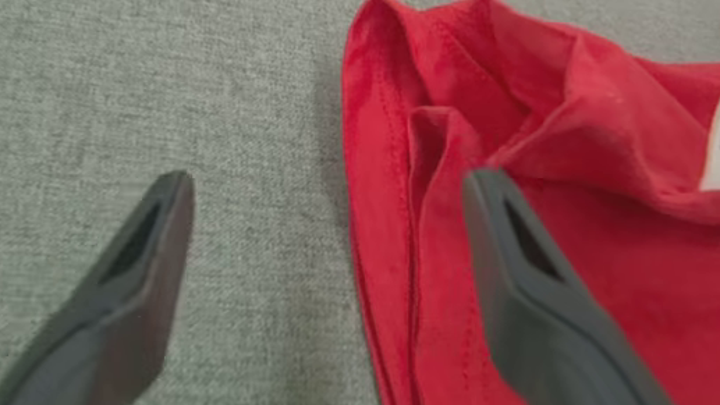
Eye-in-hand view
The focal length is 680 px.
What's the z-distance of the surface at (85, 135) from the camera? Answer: ~6 in
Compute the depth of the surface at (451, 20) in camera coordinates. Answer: ~8 in
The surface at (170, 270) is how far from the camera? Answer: ~4 in
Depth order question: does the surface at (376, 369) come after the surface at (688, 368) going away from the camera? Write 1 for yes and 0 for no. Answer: 0
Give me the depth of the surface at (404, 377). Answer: ~6 in
